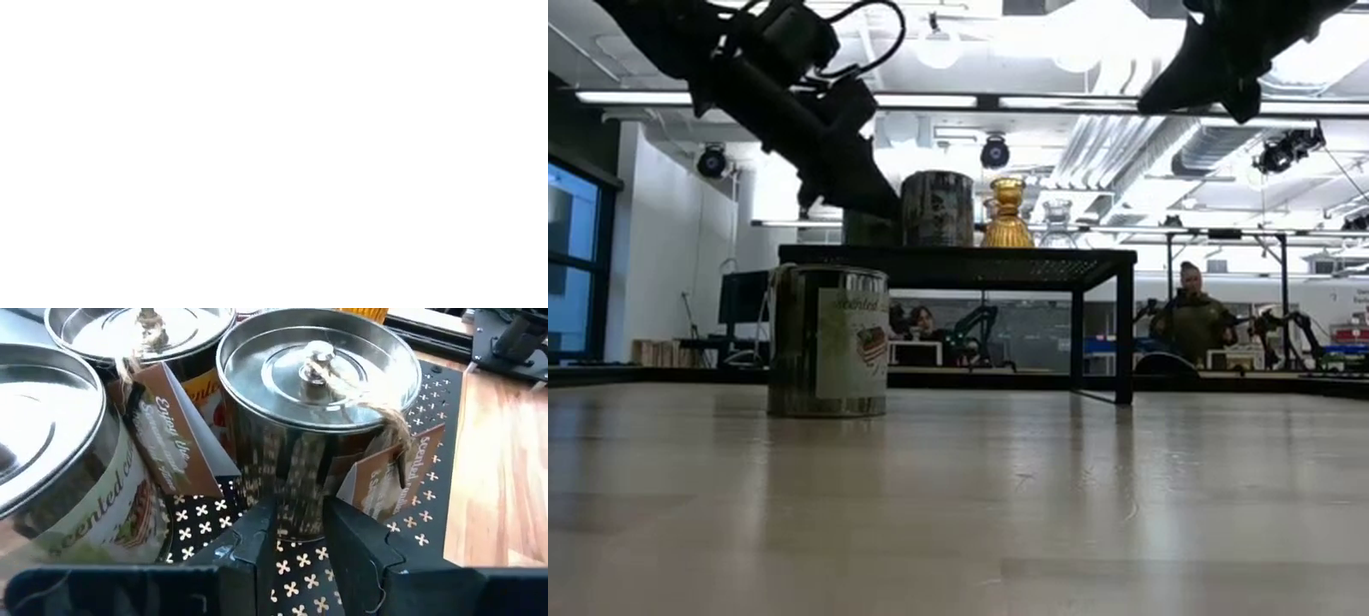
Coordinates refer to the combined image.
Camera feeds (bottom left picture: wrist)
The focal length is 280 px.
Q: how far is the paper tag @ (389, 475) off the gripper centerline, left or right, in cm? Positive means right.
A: 2.8
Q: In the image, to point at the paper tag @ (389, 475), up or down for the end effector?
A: up
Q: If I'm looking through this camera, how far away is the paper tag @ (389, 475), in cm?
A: 9.3
